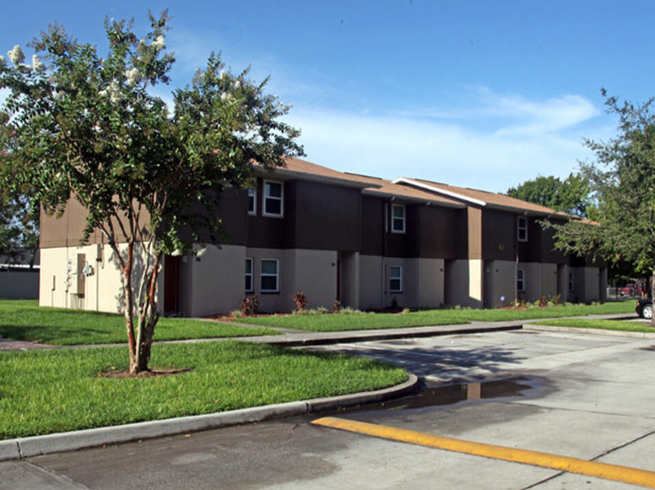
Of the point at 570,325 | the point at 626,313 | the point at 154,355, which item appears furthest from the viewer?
the point at 626,313

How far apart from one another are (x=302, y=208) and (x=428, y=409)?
17.0 m

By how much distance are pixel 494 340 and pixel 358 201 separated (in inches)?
397

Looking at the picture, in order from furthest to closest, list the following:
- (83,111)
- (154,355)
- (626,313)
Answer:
1. (626,313)
2. (154,355)
3. (83,111)

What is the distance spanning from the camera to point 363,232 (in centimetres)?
2936

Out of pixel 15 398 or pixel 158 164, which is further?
pixel 158 164

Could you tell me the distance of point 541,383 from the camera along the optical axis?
11055mm

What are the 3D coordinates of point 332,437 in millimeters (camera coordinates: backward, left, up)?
(-7176, -51, -2120)

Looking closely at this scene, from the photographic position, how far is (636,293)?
201 feet

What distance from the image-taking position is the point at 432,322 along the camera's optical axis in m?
21.9

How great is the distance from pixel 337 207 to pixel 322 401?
18.1 m

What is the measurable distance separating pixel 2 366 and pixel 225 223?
40.8 feet

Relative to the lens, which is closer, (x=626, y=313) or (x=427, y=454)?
(x=427, y=454)

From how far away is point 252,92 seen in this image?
36.1 ft

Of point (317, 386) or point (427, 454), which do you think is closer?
point (427, 454)

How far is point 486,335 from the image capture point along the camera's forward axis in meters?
20.1

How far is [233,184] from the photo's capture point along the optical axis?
10875mm

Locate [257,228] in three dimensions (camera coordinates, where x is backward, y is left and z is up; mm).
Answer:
(-24438, 2650, 619)

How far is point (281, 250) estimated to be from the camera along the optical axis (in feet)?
83.1

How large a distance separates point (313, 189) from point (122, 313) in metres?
8.52

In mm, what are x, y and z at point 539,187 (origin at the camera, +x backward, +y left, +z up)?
(-75062, -24518, 6678)

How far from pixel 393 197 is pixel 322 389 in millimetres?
21516

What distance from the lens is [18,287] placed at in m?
38.7
